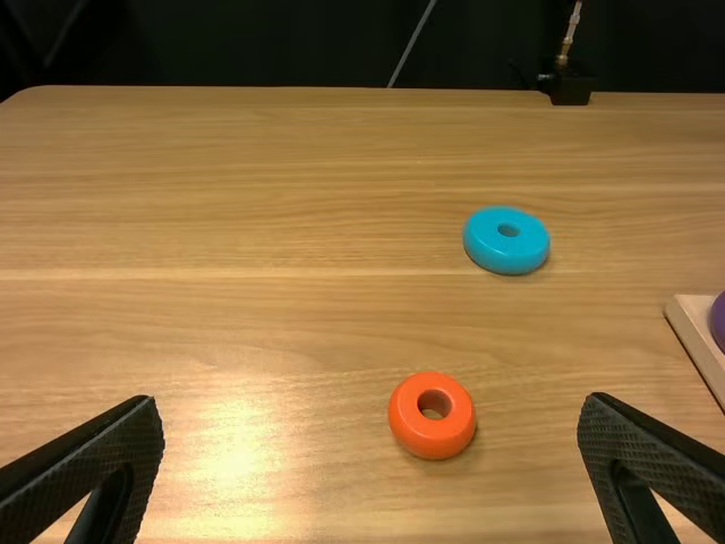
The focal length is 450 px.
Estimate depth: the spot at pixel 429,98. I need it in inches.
21.8 inches from the camera.

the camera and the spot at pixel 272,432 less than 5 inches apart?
no

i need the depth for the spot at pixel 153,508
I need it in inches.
Looks like 7.7 inches.

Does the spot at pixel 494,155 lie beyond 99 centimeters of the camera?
no

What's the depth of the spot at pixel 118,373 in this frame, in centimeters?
Somewhere near 24.7 centimeters.

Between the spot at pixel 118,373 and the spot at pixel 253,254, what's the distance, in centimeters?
I get 11.9 centimeters.

